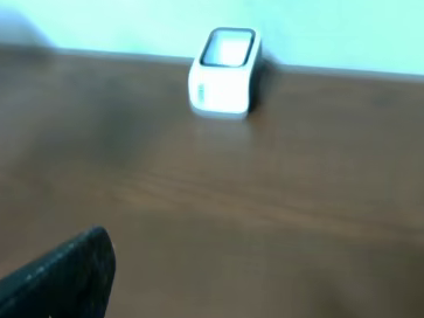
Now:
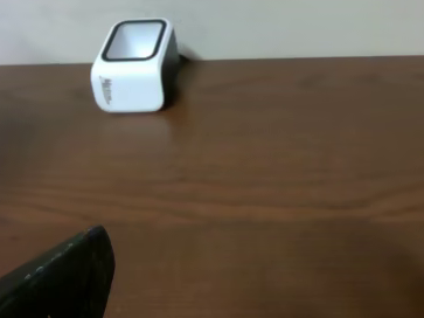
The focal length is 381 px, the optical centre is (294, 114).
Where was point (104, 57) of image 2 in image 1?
[201, 62]
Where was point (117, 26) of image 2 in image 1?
[213, 31]
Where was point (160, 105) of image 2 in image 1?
[245, 111]
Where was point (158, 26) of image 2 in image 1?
[248, 35]
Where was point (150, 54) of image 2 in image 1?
[240, 62]
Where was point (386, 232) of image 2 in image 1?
out of view
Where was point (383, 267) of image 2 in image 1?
out of view
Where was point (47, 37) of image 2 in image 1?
[149, 33]
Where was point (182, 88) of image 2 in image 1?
[263, 93]
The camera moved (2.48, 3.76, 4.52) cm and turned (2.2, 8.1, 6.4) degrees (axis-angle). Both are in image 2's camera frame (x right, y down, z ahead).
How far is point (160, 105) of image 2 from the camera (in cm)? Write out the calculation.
In image 1: (245, 111)
Lens distortion: small
With the camera's turn undone = (245, 111) rotated by (-2.2, -8.1, -6.4) degrees = (190, 134)
Shift in x = 190 − 160 = 30 px
Pixels from centre = 190 − 294 = -104 px
Depth = (focal length × move right − pixels from centre × move ahead) ÷ shift = (381 × 2.48 − (-104) × 4.52) ÷ 30 = (944.88 − (-470.08)) ÷ 30 = 1414.96 ÷ 30 = 47.2 cm
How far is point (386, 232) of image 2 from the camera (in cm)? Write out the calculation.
In image 1: out of view, so can't triangulate
Estimated depth ≈ 30.7 cm
